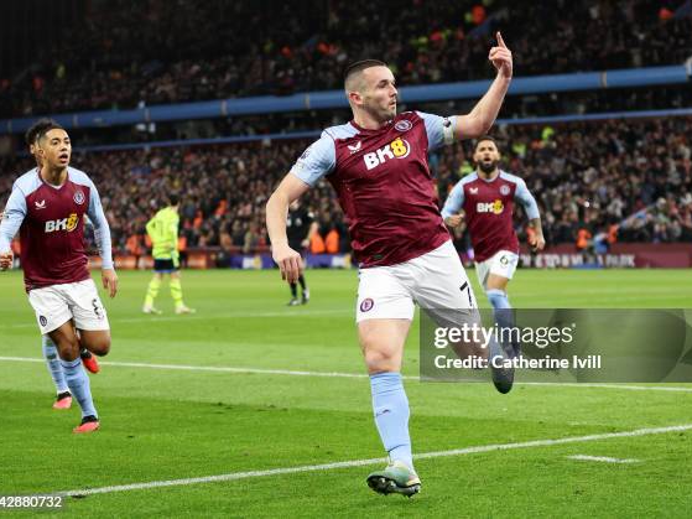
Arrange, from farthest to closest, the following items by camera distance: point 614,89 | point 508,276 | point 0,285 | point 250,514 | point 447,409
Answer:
point 614,89
point 0,285
point 508,276
point 447,409
point 250,514

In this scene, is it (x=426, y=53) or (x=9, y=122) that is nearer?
(x=426, y=53)

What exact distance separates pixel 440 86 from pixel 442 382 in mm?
47415

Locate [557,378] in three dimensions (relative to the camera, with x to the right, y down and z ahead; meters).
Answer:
(2.22, 1.25, 13.53)

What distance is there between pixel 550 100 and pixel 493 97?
51894 mm

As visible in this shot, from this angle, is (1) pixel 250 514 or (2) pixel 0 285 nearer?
(1) pixel 250 514

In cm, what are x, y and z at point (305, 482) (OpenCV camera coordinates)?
(-25, 134, 775)

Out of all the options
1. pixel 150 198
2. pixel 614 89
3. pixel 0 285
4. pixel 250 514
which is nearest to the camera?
pixel 250 514

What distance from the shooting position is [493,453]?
8707mm

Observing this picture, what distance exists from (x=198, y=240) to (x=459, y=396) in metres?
45.7

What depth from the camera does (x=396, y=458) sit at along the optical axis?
23.2 feet

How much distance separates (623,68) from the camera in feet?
181

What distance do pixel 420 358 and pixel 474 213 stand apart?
2002 millimetres

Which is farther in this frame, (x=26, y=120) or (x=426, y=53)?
(x=26, y=120)

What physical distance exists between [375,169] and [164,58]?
2718 inches

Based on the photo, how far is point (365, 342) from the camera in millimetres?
7433

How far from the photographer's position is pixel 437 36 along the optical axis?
62.8m

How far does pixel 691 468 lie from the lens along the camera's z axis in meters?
7.90

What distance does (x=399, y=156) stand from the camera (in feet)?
25.2

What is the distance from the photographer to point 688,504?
680 centimetres

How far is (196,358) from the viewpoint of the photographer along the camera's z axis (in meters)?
16.6

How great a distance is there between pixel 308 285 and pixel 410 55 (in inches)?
1166

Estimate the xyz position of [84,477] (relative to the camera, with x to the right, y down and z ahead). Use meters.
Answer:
(-1.63, 1.36, 8.04)
